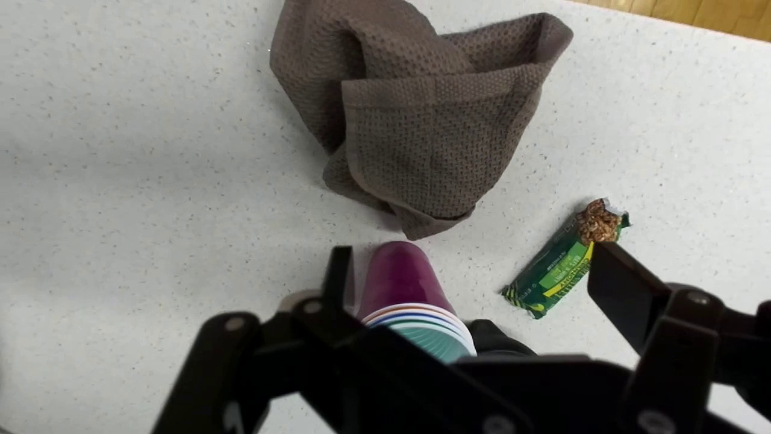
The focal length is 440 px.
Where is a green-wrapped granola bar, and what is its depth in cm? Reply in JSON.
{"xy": [550, 276], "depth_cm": 40.4}
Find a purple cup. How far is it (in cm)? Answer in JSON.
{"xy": [402, 282], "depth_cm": 31.8}
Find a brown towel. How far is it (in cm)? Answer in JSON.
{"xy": [416, 100], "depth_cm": 28.8}
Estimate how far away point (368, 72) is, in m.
0.284
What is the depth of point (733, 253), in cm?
42.8
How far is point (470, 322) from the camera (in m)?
0.452
